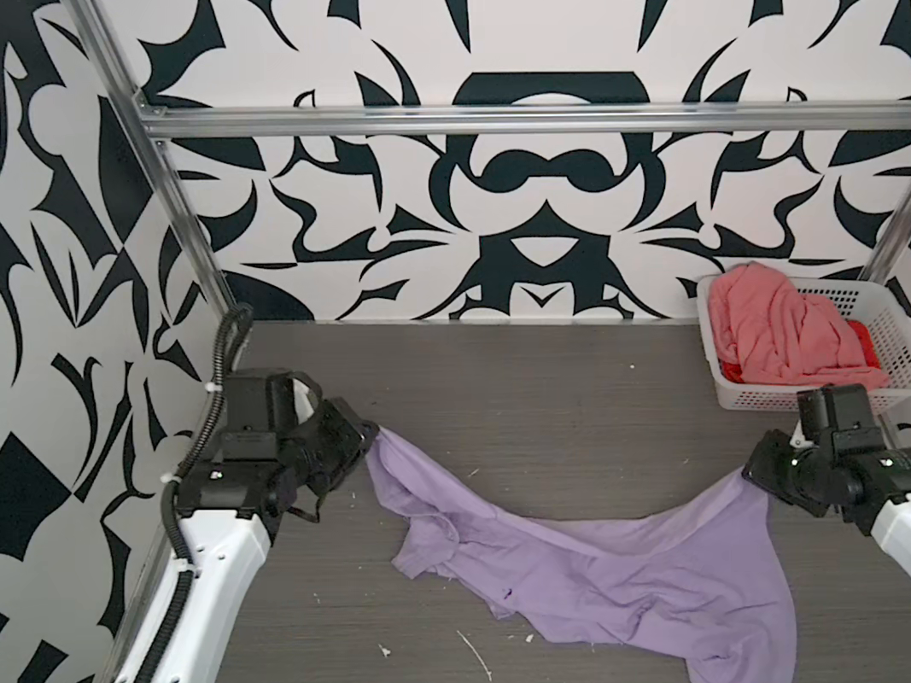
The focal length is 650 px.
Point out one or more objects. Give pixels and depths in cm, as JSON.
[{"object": "red t-shirt", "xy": [729, 371], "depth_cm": 112.8}]
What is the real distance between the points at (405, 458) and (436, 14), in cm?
58.7
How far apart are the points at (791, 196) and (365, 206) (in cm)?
71.1
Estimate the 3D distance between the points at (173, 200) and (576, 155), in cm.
64.8
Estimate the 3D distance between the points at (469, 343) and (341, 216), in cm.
32.9
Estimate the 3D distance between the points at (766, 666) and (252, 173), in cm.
104.6
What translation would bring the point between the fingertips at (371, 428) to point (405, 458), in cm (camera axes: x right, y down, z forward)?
3.7, 4.2, 3.4
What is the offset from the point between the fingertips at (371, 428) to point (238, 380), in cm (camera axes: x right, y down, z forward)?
-7.1, -5.6, -22.0
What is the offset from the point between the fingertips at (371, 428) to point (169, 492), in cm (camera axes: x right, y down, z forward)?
-11.5, 3.9, -25.4
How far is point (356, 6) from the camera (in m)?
0.85
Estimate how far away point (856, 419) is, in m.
0.62
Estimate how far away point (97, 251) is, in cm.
88.3
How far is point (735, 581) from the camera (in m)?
0.91
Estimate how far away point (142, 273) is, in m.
0.99
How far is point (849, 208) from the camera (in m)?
1.10
